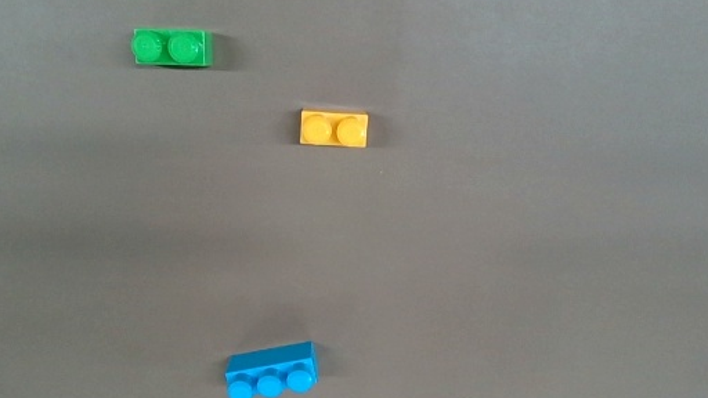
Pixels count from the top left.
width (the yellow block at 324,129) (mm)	31
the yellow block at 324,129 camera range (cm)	50
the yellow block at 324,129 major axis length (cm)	6
